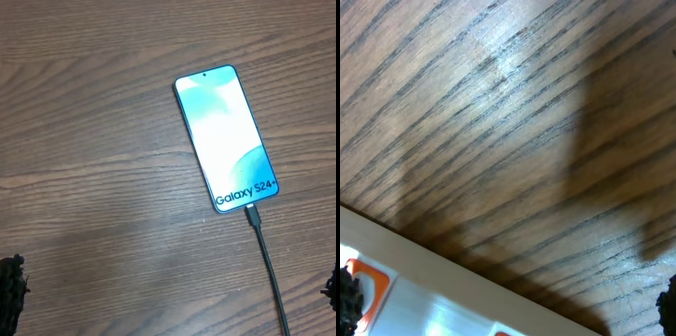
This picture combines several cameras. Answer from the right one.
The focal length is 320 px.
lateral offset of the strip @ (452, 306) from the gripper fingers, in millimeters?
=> left by 20
